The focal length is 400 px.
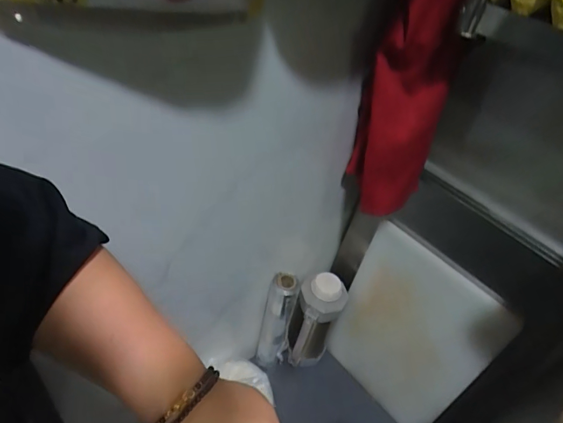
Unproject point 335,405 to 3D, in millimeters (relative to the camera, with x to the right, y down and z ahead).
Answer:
(170, 611, 1277)

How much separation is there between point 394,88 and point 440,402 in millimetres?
843

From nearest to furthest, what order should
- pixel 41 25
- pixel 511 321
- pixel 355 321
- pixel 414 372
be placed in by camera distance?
pixel 41 25 < pixel 511 321 < pixel 414 372 < pixel 355 321

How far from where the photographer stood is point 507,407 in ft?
3.246

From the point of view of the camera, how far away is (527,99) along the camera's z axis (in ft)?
2.563

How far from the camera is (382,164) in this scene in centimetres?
81.2

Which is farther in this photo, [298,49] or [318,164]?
[318,164]

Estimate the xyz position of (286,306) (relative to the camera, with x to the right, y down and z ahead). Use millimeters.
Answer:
(13, 252, 1068)

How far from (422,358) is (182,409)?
0.962 metres

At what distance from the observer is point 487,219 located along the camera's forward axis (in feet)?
2.915

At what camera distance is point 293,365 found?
1.364 meters

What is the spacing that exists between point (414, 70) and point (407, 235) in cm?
45.4

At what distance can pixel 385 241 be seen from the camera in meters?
1.055

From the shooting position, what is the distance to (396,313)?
110.3 cm

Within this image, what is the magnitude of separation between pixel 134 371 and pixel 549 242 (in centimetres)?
86.2

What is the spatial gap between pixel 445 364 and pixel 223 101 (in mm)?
866

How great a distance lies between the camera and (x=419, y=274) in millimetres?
1002

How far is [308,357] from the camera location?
4.483ft

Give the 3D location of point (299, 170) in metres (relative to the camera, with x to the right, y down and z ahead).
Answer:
(0.040, -0.090, 0.879)

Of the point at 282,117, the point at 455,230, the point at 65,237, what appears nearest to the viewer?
the point at 65,237

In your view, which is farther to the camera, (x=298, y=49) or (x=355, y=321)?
(x=355, y=321)

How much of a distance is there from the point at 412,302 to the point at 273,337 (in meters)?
0.399

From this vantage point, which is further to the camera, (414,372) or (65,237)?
(414,372)
